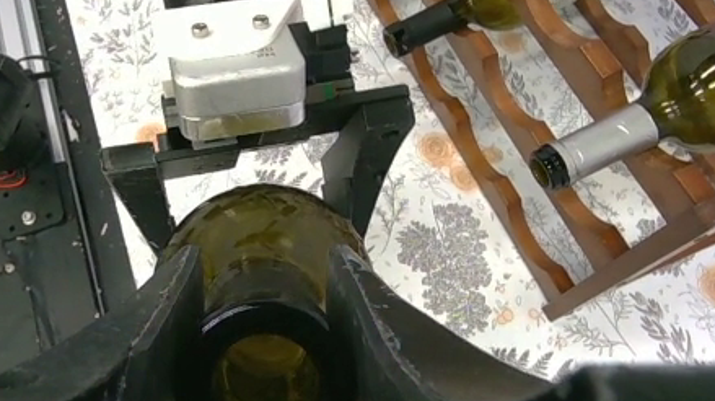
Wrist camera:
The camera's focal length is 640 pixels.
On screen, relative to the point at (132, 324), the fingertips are higher.
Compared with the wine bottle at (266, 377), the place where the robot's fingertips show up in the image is higher.
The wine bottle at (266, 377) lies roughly 3.1cm from the fingertips.
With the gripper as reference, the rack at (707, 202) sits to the right.
